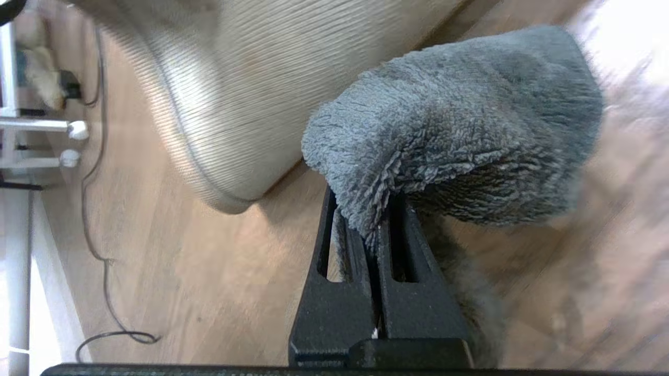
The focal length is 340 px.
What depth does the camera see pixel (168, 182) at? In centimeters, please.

61.7 centimeters.

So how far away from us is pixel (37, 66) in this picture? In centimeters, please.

124.8 centimeters.

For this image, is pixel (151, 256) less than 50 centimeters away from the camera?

Nope.

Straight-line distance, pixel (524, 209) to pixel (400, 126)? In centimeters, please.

7.1 centimeters.

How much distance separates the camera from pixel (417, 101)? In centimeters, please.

10.5 centimeters.

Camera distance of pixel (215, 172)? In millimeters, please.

289 millimeters.

